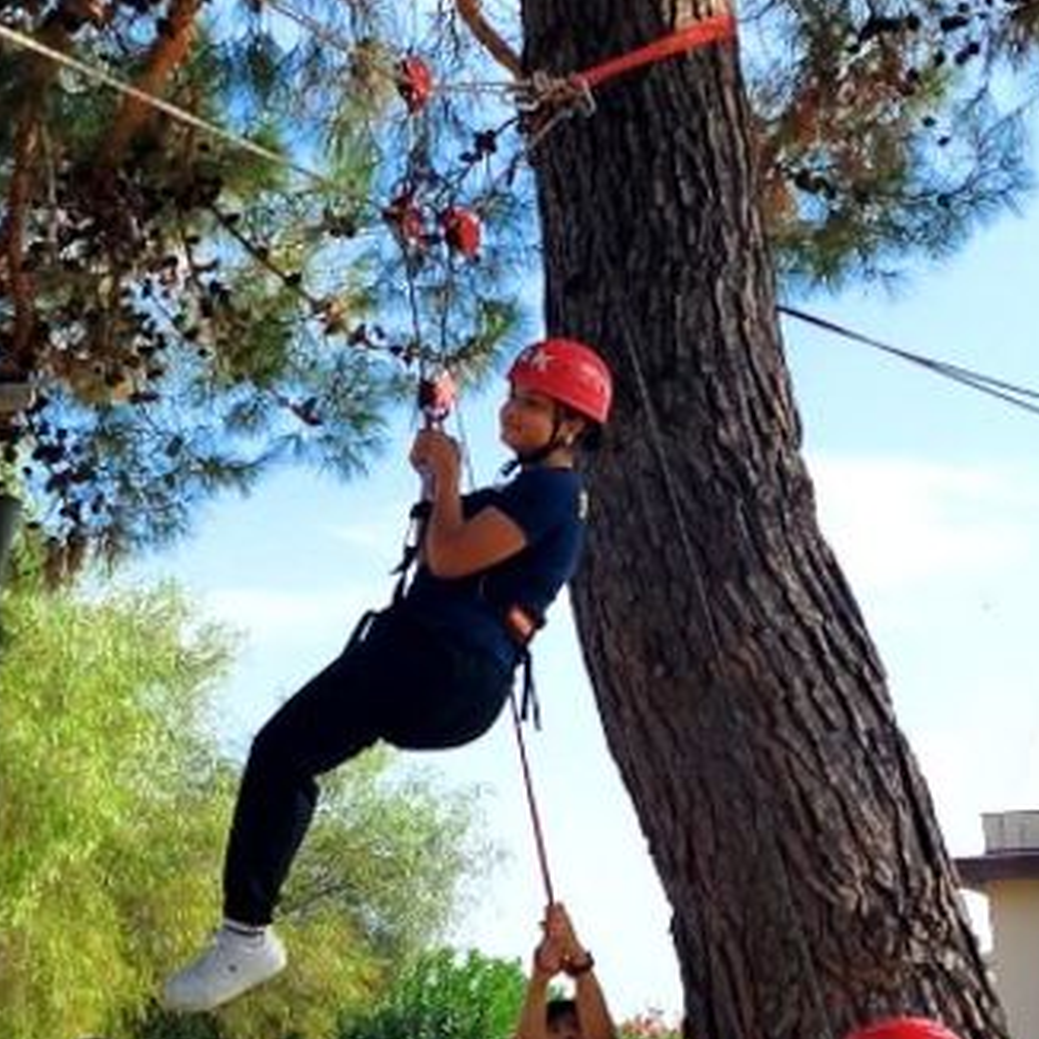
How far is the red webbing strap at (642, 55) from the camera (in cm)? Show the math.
Endpoints: (569, 81), (735, 23)
Physical size ≈ 40.7 cm
Size in pixels = √((735 - 569)² + (81 - 23)²) = 176 px
Focal length ≈ 2280 px
Distance from the camera = focal length · physical size / size in pixels = 2280 · 40.7 / 176 = 527.2 cm
